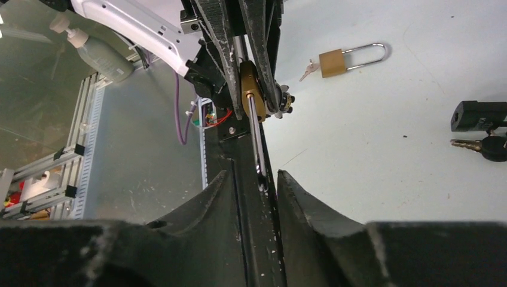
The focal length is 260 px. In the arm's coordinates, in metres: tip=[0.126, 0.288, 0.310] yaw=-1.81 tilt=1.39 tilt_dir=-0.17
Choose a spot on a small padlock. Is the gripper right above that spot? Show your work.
Small padlock: pixel (333, 68)
Spot straight below the gripper: (325, 241)
Gap right in the picture ≈ 0.057 m
Gap up in the picture ≈ 0.309 m
Picture right, in the arm's axes = (cos(yaw), sin(yaw)) = (cos(-1.81), sin(-1.81)) = (-0.237, -0.972)
Picture up, in the arm's axes = (-sin(yaw), cos(yaw)) = (0.972, -0.237)
Move = gap right × picture right + gap up × picture up = 0.057 × (-0.237, -0.972) + 0.309 × (0.972, -0.237) = (0.287, -0.129) m
New position = tip + move = (0.126, 0.288) + (0.287, -0.129) = (0.413, 0.159) m
Distance to move = √(0.287² + (-0.129)²) = 0.315 m
Lined up (within 0.02 m)? 0.315 ≥ 0.02, so no
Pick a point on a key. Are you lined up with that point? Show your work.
Key: pixel (491, 146)
Spot straight below the gripper: (325, 241)
Gap right in the picture ≈ 0.237 m
Gap up in the picture ≈ 0.104 m
Picture right, in the arm's axes = (cos(yaw), sin(yaw)) = (cos(-1.81), sin(-1.81)) = (-0.237, -0.972)
Picture up, in the arm's axes = (-sin(yaw), cos(yaw)) = (0.972, -0.237)
Move = gap right × picture right + gap up × picture up = 0.237 × (-0.237, -0.972) + 0.104 × (0.972, -0.237) = (0.045, -0.255) m
New position = tip + move = (0.126, 0.288) + (0.045, -0.255) = (0.171, 0.033) m
Distance to move = √(0.045² + (-0.255)²) = 0.259 m
Lined up (within 0.02 m)? 0.259 ≥ 0.02, so no
